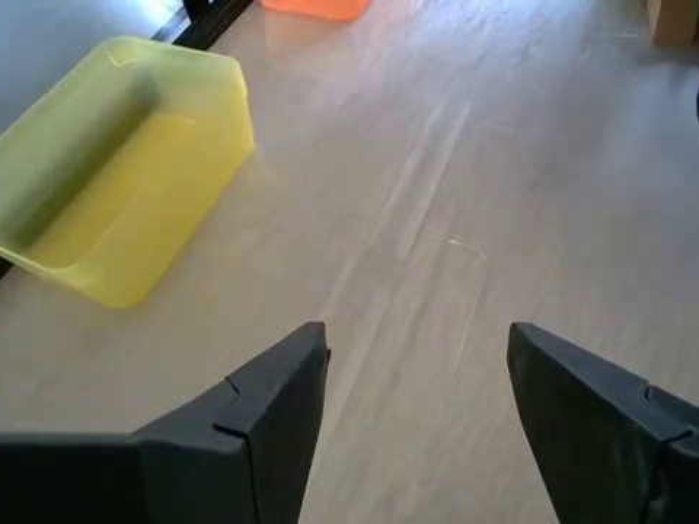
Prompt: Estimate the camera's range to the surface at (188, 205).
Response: Approx. 32.2cm

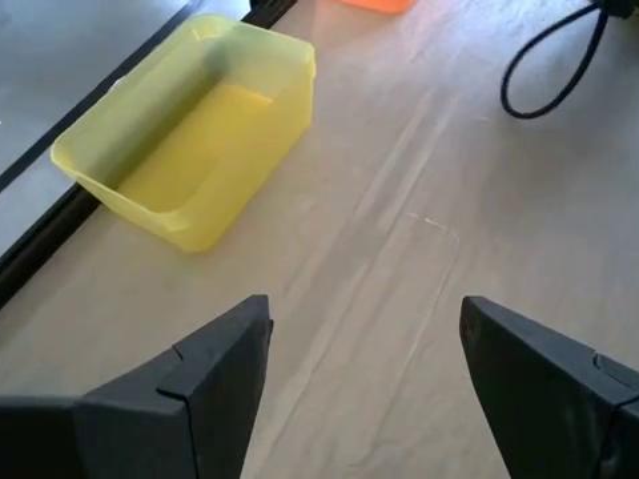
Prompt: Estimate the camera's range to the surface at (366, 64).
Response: Approx. 42.2cm

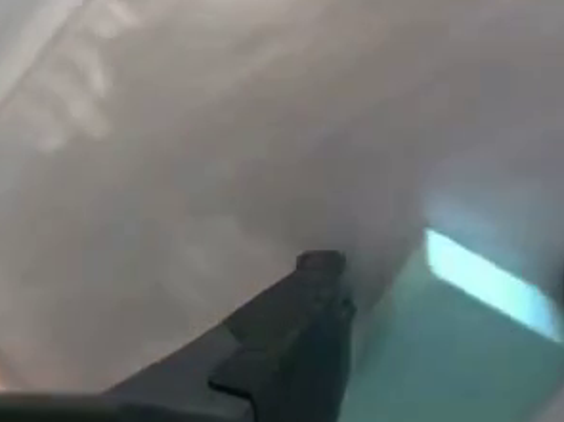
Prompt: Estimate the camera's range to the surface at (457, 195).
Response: Approx. 9.5cm

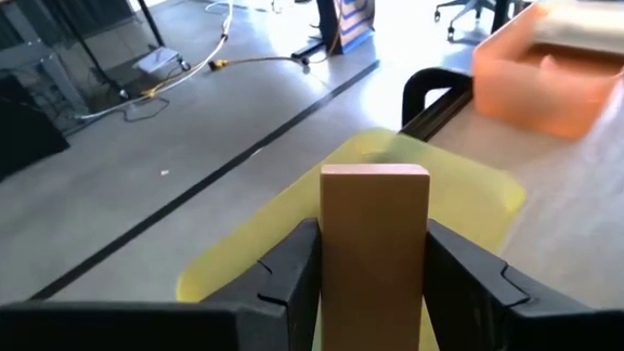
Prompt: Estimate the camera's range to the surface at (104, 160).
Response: Approx. 211.9cm

